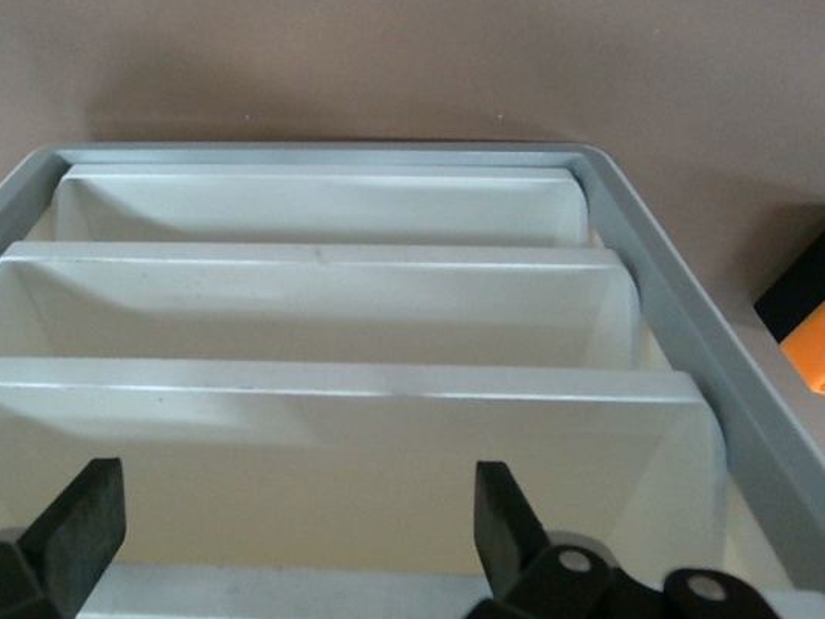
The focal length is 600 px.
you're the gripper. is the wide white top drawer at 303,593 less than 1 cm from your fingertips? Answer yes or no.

No.

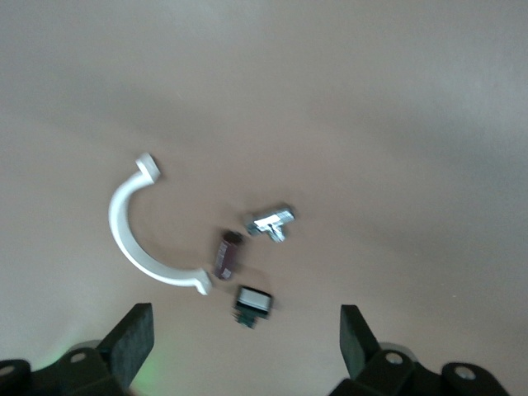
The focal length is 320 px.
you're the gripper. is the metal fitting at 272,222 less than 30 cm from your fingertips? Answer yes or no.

Yes.

